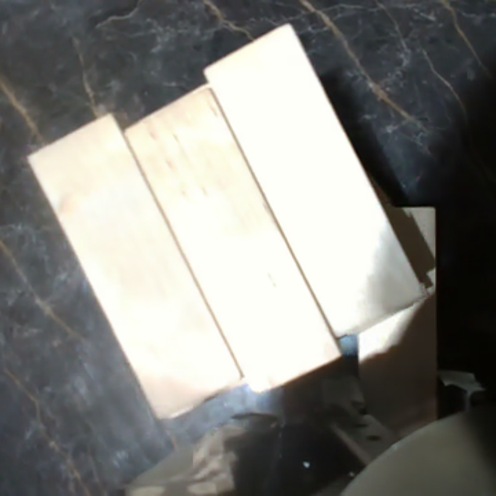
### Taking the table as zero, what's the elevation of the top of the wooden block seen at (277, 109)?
7 centimeters

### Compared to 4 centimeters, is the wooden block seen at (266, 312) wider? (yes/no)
No

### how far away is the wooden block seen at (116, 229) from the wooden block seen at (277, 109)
5 centimeters

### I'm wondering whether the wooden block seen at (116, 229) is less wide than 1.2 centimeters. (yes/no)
No

